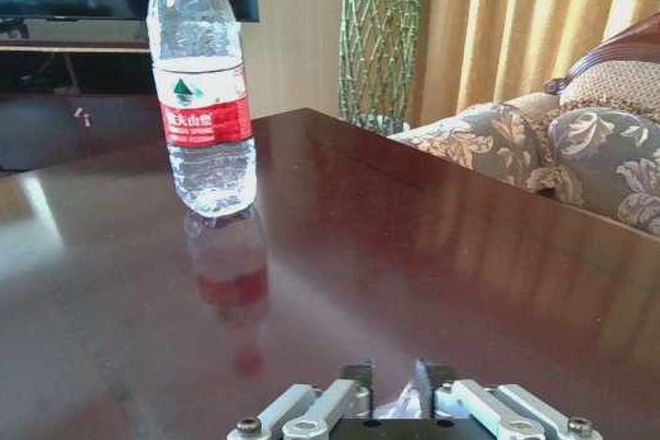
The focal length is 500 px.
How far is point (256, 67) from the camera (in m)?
2.449
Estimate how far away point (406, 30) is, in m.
1.834
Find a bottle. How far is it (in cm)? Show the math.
Pixel: (194, 28)
Endpoints: (157, 90), (244, 79)
Span in pixels = sqrt((244 - 157)**2 + (90 - 79)**2) = 88 px
Actual span ~ 6.4 cm
Depth = focal length * actual span / span in pixels = 500 * 6.4 / 88 = 36.4 cm
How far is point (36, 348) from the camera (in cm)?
29.0
